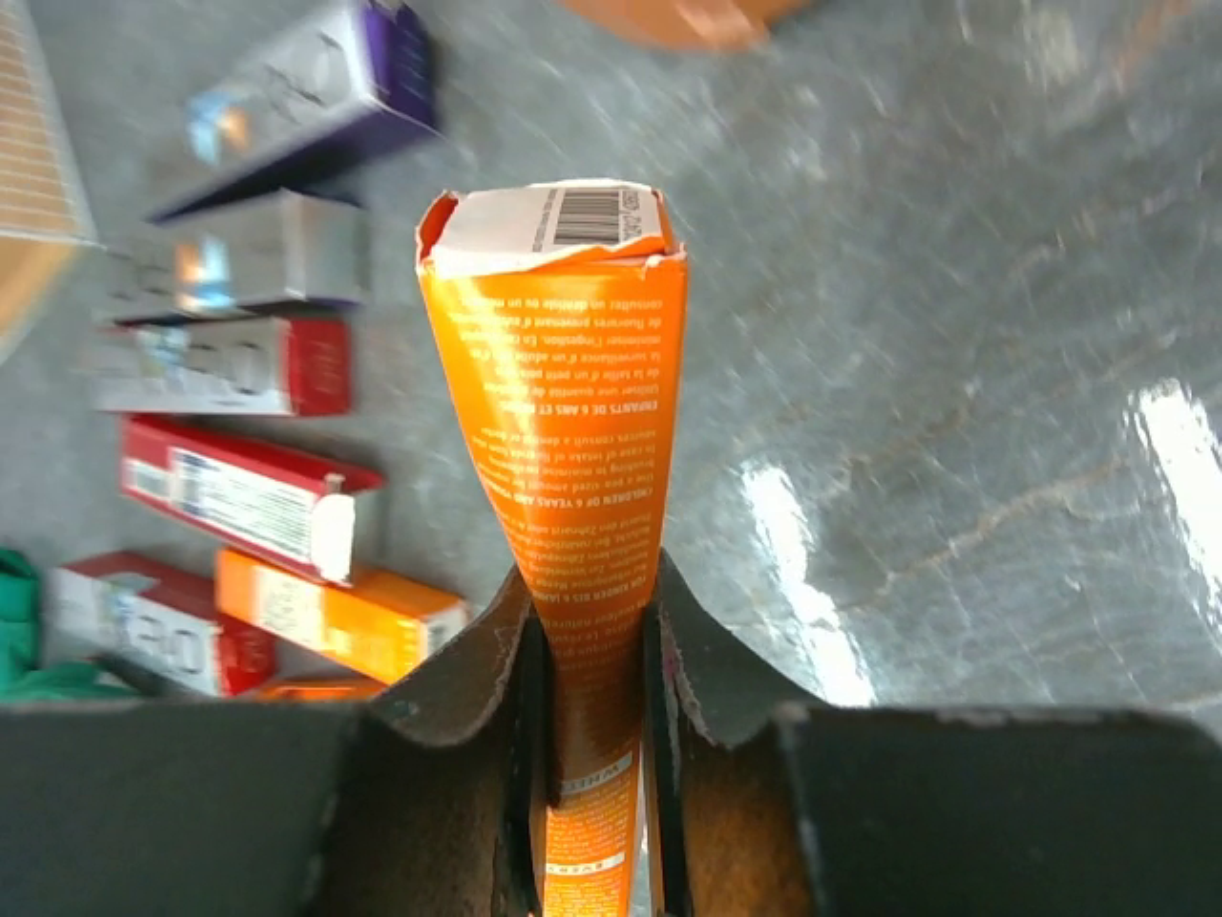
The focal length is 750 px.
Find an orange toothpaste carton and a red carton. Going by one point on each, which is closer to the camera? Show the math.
Orange toothpaste carton: pixel (554, 285), depth: about 8.2 cm
Red carton: pixel (294, 507), depth: about 36.7 cm
Compare the depths: 8.2 < 36.7
Closer to the camera: orange toothpaste carton
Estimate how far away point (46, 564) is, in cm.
60.8
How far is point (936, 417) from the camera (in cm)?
24.6
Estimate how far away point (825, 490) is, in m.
0.268
